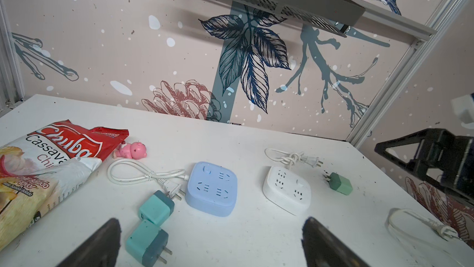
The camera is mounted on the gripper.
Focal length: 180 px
Moving the power strip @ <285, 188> toward the blue cube socket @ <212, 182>: is that a move to the left or to the right in this view?
[A] left
[B] right
[A]
Is the teal plug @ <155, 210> placed to the left of the hand?
[A] Yes
[B] No
[A]
The power strip is fixed in place; which horizontal direction should the chips bag @ <8, 186> be shifted to reach it?
[A] right
[B] left
[A]
which direction in depth does the chips bag @ <8, 186> travel to get to the blue cube socket: farther from the camera or closer to it?
[A] closer
[B] farther
[B]
Tell me whether the chips bag @ <8, 186> has to head closer to the camera or farther from the camera to reach the power strip.
[A] farther
[B] closer
[A]
